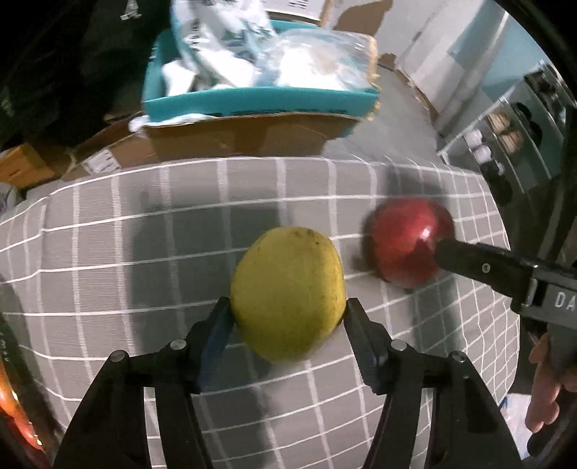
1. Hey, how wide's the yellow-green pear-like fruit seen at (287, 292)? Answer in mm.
It measures about 56 mm.
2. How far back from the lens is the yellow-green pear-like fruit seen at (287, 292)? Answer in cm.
Its depth is about 9 cm.
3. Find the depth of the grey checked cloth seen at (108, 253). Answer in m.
It's roughly 0.12 m from the lens.
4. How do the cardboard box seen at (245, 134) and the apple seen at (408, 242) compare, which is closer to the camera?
Should be the apple.
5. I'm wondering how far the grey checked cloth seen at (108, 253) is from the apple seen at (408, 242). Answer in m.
Straight line: 0.21 m.
